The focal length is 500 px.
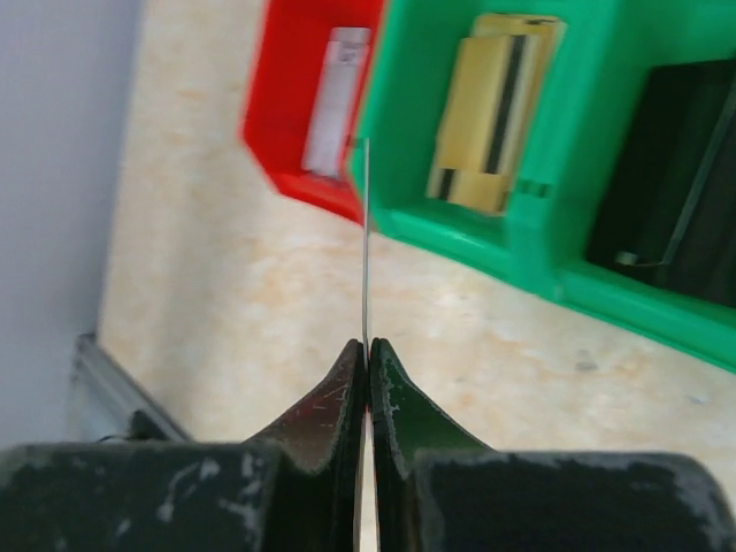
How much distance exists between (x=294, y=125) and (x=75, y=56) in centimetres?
44.1

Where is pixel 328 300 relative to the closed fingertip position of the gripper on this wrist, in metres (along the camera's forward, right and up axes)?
(0.282, -0.035, 0.000)

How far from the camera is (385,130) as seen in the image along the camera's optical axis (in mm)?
305

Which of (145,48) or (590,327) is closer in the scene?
(590,327)

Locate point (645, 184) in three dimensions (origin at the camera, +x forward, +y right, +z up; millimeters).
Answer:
(249, 142, 47)

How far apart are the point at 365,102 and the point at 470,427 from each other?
0.737 feet

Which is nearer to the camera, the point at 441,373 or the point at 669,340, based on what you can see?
the point at 669,340

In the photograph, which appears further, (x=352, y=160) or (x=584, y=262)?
(x=352, y=160)

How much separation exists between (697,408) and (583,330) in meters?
0.07

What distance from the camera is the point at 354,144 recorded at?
0.30 m

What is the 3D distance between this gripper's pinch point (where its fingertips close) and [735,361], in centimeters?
17.6

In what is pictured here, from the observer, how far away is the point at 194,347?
57.2 centimetres

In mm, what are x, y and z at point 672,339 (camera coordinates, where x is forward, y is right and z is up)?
(230, 145, -30)

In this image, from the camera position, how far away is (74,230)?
72.7 centimetres

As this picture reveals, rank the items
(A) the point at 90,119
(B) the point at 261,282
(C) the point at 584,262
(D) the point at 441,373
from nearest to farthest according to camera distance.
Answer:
1. (C) the point at 584,262
2. (D) the point at 441,373
3. (B) the point at 261,282
4. (A) the point at 90,119

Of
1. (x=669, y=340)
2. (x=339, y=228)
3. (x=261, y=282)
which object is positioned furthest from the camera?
(x=261, y=282)

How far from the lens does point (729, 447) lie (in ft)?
0.80

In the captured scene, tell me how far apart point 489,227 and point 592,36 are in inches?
4.72

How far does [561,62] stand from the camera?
22.0 cm

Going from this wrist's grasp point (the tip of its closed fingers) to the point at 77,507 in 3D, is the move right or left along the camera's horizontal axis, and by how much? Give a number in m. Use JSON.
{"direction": "left", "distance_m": 0.019}

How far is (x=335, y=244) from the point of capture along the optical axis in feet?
1.40

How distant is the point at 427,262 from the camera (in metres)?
0.36

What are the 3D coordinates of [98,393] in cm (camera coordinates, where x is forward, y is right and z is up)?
(73.7, -39.6, -17.3)

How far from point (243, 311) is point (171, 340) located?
150mm

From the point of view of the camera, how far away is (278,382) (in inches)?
18.71

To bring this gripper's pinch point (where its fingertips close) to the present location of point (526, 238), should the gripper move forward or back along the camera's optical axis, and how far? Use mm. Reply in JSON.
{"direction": "forward", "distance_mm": 89}

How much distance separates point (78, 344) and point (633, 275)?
2.626 feet
